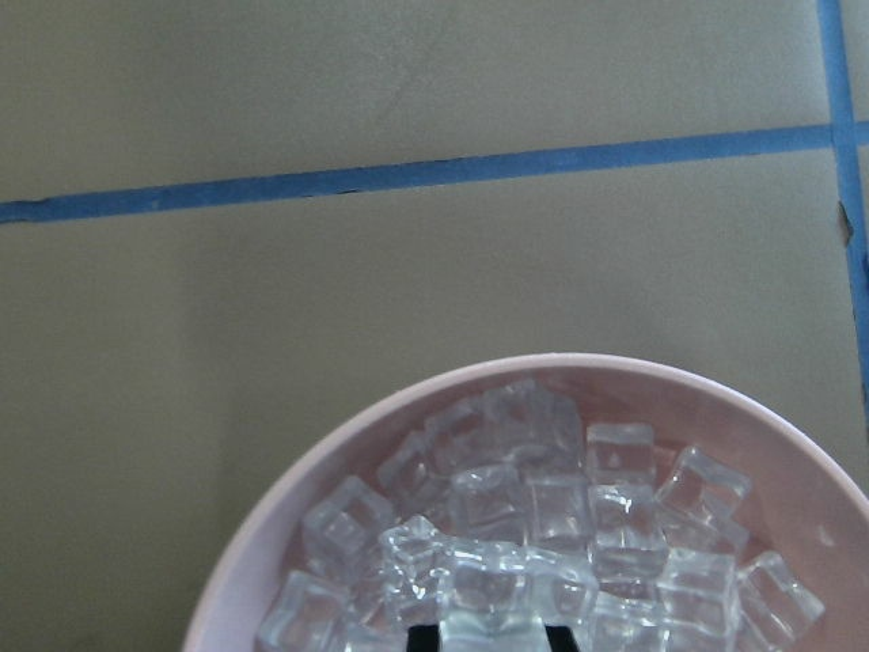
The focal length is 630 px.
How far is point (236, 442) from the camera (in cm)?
25.4
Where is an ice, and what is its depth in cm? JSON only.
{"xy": [306, 617], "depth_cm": 20.3}
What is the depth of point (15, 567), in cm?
24.8
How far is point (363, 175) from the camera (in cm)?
25.9
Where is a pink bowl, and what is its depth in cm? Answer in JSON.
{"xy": [807, 510], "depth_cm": 18.5}
